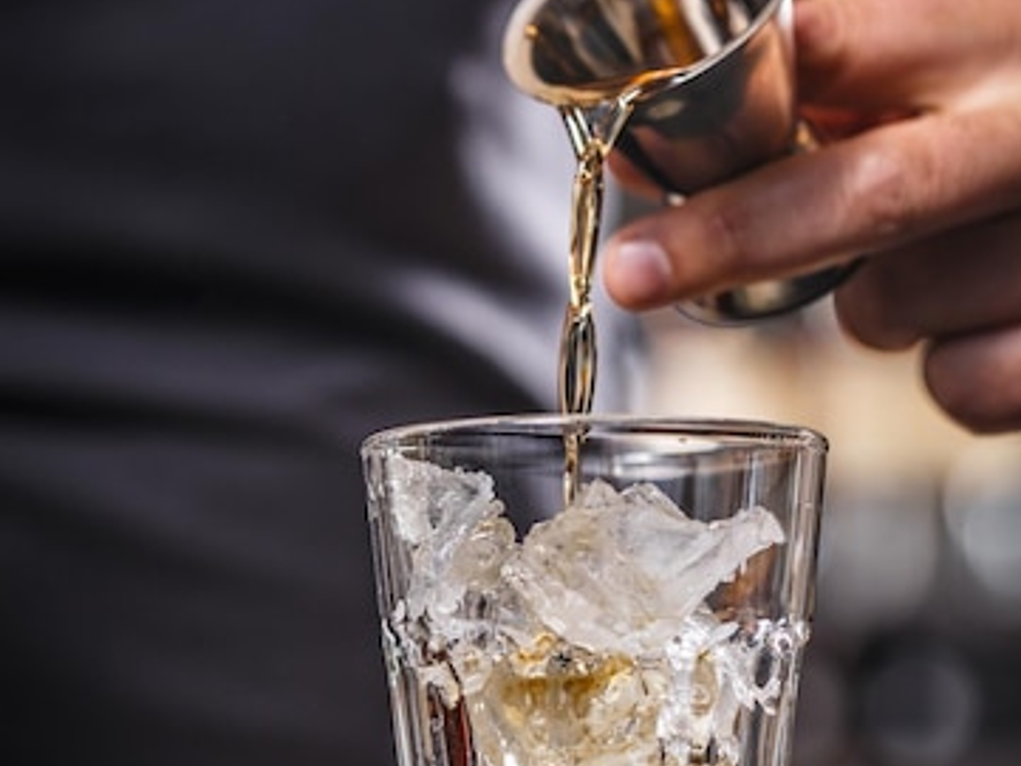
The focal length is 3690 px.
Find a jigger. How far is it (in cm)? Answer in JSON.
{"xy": [680, 57], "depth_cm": 74.3}
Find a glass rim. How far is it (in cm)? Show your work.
Location: (603, 428)
Opposite edges: (377, 428), (824, 433)
Span in the image = sqrt((824 - 377)^2 + (433 - 428)^2) = 447 px
Real span: about 8.0 cm
Depth = focal length * real span / span in the image = 3690 * 8.0 / 447 = 66.0 cm
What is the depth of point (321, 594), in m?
0.91
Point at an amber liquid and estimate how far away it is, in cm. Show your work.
Location: (581, 267)
Opposite edges: (567, 504), (598, 105)
Span in the image = sqrt((598 - 567)^2 + (504 - 105)^2) = 400 px
Real span: about 7.8 cm
Depth = focal length * real span / span in the image = 3690 * 7.8 / 400 = 72.0 cm
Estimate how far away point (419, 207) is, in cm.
92.7
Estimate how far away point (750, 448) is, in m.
0.67
